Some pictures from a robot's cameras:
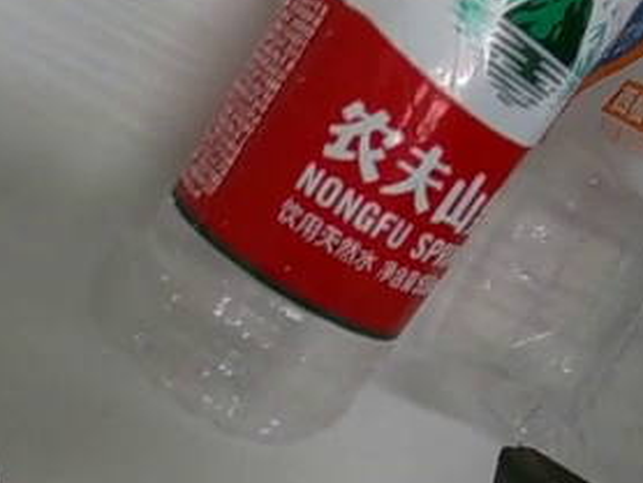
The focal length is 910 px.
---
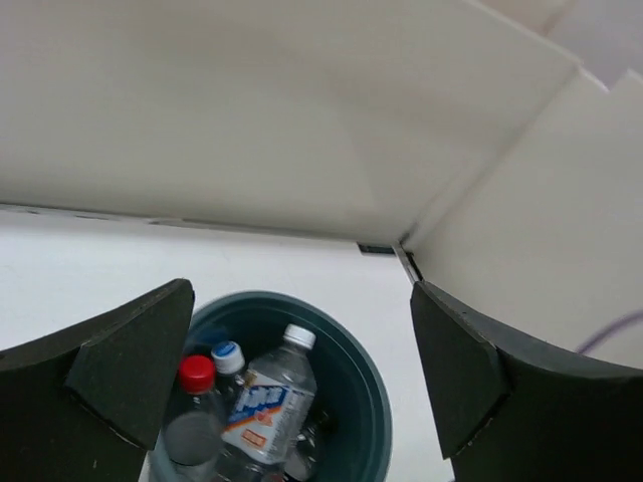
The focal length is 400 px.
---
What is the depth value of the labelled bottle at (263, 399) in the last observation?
0.380 m
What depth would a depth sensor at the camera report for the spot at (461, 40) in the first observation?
0.171 m
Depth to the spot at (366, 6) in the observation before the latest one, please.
0.172 m
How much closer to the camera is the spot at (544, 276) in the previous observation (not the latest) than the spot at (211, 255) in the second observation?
0.477 m
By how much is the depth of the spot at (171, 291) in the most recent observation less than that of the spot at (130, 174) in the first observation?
0.100 m
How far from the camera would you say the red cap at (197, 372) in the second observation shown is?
0.359 m
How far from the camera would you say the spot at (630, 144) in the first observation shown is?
0.209 m
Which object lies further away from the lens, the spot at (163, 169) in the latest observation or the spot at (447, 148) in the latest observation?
The spot at (447, 148) in the latest observation
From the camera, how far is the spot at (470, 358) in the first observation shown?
0.270 m
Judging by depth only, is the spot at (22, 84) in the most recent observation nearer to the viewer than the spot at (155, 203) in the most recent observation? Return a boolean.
True
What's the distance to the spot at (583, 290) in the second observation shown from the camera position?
0.712 m
